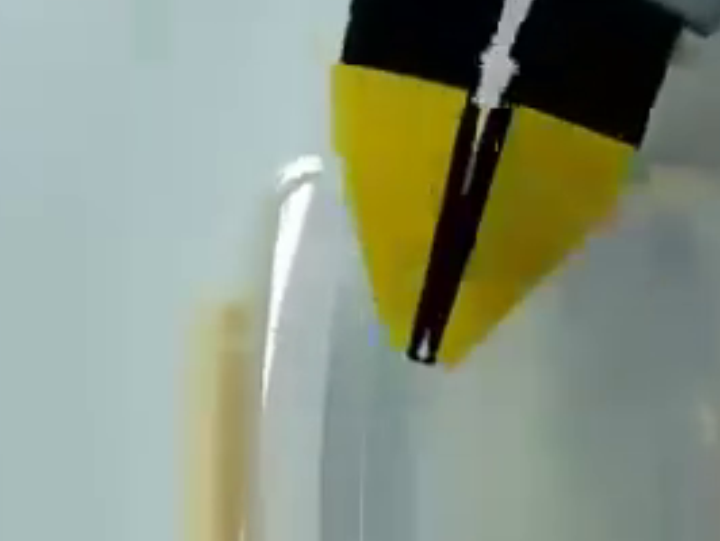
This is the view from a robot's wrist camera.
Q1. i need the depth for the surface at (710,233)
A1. 0.198 m

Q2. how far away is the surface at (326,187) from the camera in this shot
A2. 0.234 m

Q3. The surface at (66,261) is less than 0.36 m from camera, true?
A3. Yes

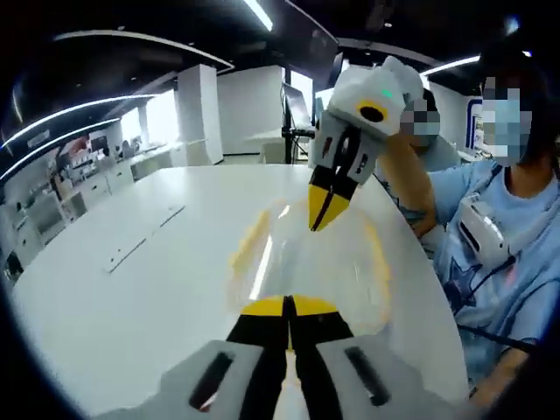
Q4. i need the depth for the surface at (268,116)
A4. 4.444 m

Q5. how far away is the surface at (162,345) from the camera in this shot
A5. 0.131 m

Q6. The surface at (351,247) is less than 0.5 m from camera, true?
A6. Yes

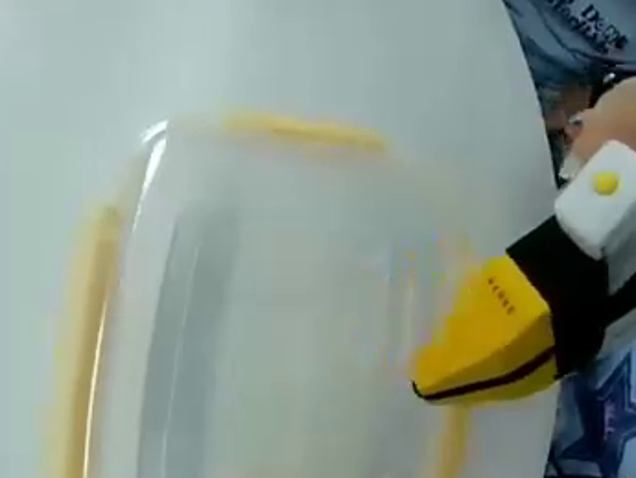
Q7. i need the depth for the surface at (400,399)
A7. 0.195 m

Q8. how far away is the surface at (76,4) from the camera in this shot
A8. 0.247 m

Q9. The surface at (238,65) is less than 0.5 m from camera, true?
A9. Yes

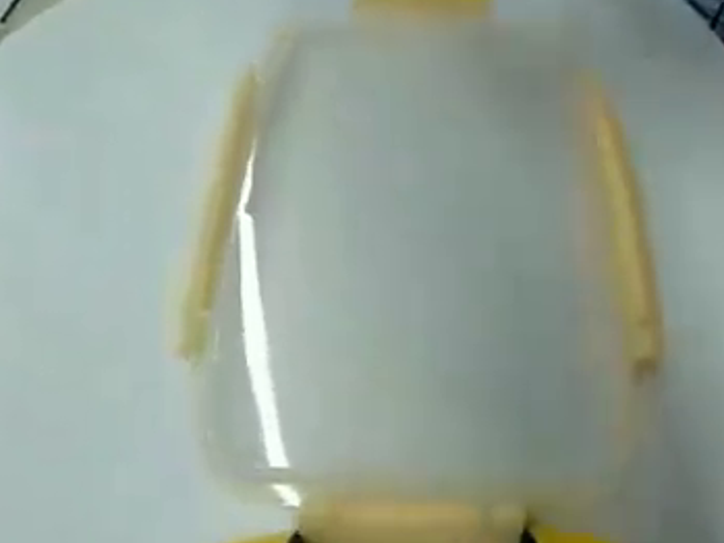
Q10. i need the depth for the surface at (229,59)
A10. 0.190 m

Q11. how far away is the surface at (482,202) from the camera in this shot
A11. 0.143 m

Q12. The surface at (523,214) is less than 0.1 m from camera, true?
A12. No

